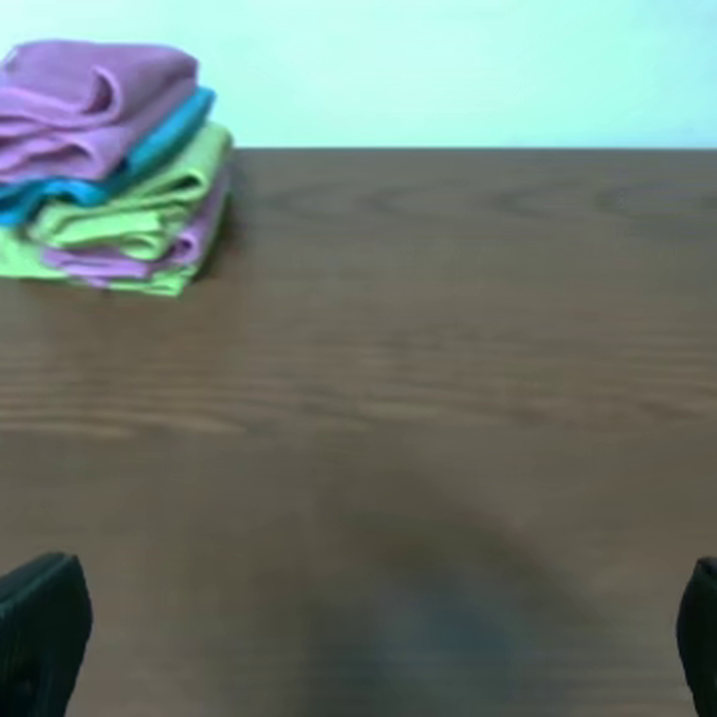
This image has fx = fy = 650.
Question: Is the purple cloth at <98, 265> found on the right side of the jaws from the camera's view?
Answer: no

